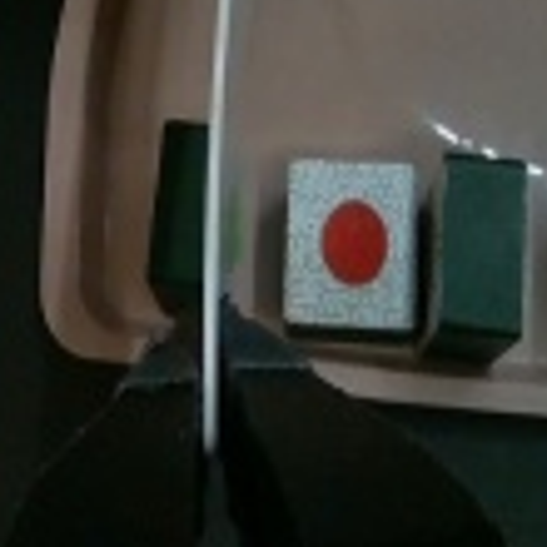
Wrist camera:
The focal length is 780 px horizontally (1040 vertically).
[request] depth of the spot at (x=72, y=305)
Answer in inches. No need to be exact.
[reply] Roughly 10 in.
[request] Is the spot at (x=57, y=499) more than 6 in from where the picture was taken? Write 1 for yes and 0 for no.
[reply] 0
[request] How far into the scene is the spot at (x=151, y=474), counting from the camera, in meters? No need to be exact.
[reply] Roughly 0.09 m.
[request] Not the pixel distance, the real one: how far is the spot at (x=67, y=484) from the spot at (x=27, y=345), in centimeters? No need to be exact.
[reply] Roughly 19 cm.
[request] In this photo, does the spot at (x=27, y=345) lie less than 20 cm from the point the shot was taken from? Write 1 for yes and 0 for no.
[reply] 0
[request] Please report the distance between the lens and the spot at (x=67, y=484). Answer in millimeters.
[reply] Roughly 84 mm.
